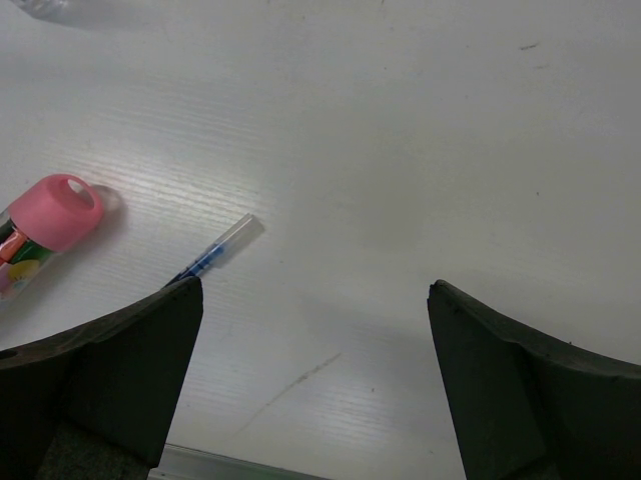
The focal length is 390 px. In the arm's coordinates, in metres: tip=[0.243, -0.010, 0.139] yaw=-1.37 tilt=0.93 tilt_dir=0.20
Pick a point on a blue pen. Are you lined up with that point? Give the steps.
Blue pen: pixel (247, 227)
Going straight down, the gripper lands at: (322, 275)
Offset right in the picture: about -0.052 m
Offset up in the picture: about 0.033 m
Picture right, in the arm's axes = (cos(yaw), sin(yaw)) = (cos(-1.37), sin(-1.37)) = (0.199, -0.980)
Picture up, in the arm's axes = (-sin(yaw), cos(yaw)) = (0.980, 0.199)
Move = offset right * picture right + offset up * picture up = -0.052 * (0.199, -0.980) + 0.033 * (0.980, 0.199) = (0.022, 0.058) m
New position = tip + move = (0.243, -0.010) + (0.022, 0.058) = (0.265, 0.048) m
Distance to move = sqrt(0.022^2 + 0.058^2) = 0.062 m
Lined up (within 0.02 m)? 0.062 >= 0.02, so no
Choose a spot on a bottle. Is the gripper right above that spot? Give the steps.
Bottle: pixel (52, 215)
Going straight down, the gripper lands at: (322, 275)
Offset right in the picture: about -0.164 m
Offset up in the picture: about 0.036 m
Picture right, in the arm's axes = (cos(yaw), sin(yaw)) = (cos(-1.37), sin(-1.37)) = (0.199, -0.980)
Picture up, in the arm's axes = (-sin(yaw), cos(yaw)) = (0.980, 0.199)
Move = offset right * picture right + offset up * picture up = -0.164 * (0.199, -0.980) + 0.036 * (0.980, 0.199) = (0.003, 0.168) m
New position = tip + move = (0.243, -0.010) + (0.003, 0.168) = (0.246, 0.158) m
Distance to move = sqrt(0.003^2 + 0.168^2) = 0.168 m
Lined up (within 0.02 m)? 0.168 >= 0.02, so no
